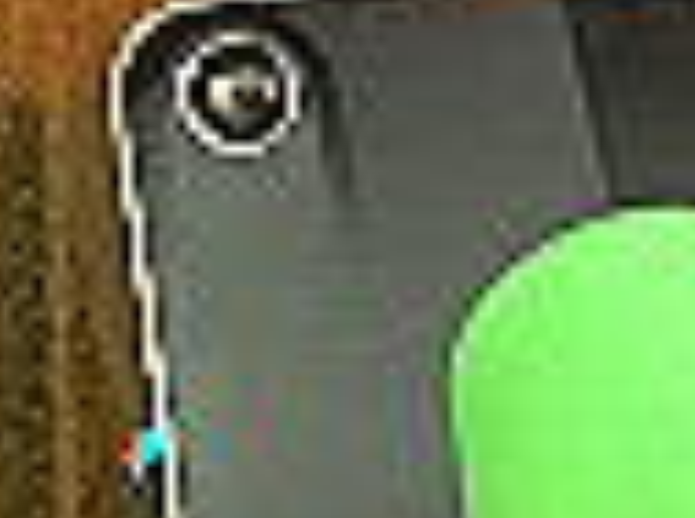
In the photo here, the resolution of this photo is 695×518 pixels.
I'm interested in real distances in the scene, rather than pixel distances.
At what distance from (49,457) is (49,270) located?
0.131 meters

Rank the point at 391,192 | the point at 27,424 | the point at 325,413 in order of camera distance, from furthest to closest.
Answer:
1. the point at 27,424
2. the point at 391,192
3. the point at 325,413

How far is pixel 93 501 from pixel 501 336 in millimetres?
576

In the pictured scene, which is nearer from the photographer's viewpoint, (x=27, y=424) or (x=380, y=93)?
(x=380, y=93)

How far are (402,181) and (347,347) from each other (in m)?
0.082

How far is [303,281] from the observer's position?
1.458ft

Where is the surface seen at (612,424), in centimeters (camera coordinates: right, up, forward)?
(3.6, -2.2, 13.3)

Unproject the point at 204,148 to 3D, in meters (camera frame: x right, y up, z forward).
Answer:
(-0.064, 0.048, 0.451)

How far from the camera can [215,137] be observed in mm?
452

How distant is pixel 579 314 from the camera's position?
15.2cm

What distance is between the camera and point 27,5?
2.396 feet

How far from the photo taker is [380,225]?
457 millimetres

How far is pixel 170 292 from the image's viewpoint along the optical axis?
0.431 metres

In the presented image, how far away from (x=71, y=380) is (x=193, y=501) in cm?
31.6

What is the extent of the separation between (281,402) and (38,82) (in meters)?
0.399

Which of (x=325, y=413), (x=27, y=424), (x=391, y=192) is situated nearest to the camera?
(x=325, y=413)

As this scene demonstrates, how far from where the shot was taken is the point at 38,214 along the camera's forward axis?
2.321ft

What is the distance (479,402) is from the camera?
0.166 meters

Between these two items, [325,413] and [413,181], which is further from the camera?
[413,181]

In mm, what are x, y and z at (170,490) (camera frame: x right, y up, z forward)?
(-72, -95, 401)

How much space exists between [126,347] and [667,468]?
344mm

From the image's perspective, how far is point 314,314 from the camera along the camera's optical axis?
0.440 meters
